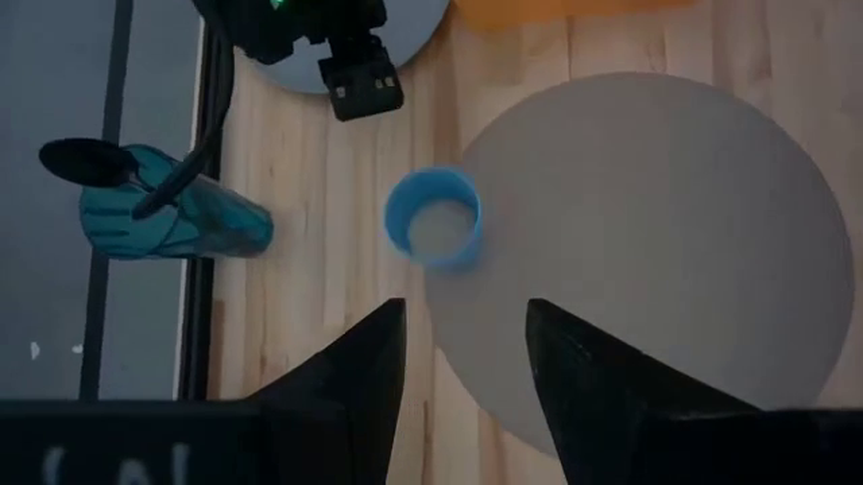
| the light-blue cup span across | 3.8 inches |
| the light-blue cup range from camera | 16.5 inches |
